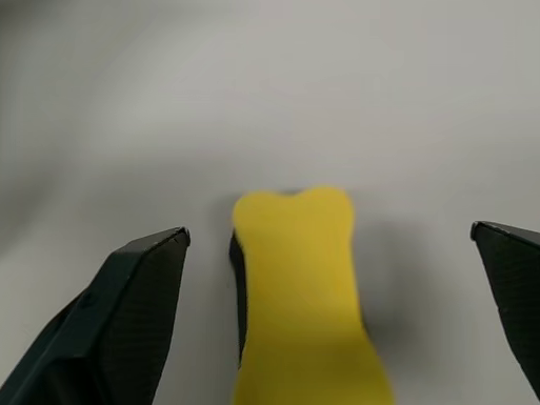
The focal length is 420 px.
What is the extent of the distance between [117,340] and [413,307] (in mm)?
86

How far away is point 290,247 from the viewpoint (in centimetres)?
12.1

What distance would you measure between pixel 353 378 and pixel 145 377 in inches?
2.08

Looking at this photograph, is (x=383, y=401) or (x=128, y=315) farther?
(x=383, y=401)

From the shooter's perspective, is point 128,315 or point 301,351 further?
point 301,351

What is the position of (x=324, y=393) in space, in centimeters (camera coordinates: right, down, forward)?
(1.3, 4.7, 10.0)

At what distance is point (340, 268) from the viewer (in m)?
0.12

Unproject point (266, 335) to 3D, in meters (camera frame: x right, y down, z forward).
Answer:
(-0.001, 0.034, 0.107)

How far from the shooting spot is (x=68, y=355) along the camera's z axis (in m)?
0.06

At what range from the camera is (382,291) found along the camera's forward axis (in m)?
0.12

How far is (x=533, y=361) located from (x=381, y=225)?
0.212 feet

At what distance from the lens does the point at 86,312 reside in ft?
0.22

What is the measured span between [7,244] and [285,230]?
0.282ft

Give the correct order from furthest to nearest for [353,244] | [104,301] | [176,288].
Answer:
[353,244] → [176,288] → [104,301]

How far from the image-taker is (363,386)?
4.02 inches

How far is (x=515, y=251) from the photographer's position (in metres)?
0.08

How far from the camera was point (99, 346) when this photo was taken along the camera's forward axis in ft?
0.20

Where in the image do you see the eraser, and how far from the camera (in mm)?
(308, 319), 109 mm
